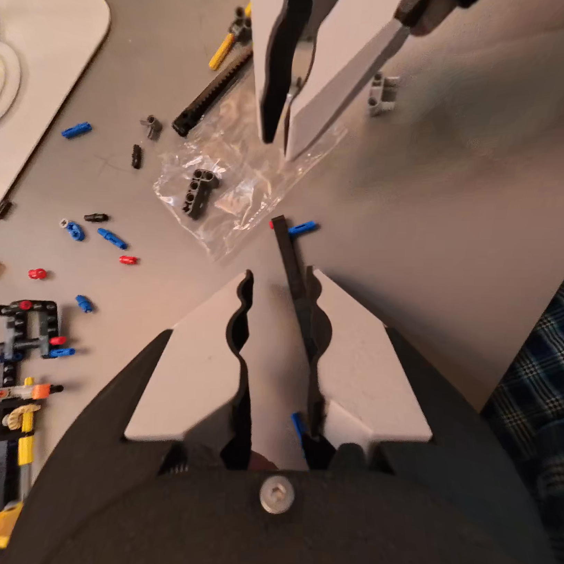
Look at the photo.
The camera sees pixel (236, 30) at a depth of 19.9 cm.
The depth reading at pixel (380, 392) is 7.0 cm.
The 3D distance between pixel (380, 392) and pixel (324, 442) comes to 9.4 cm.
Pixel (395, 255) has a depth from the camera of 15.7 cm.
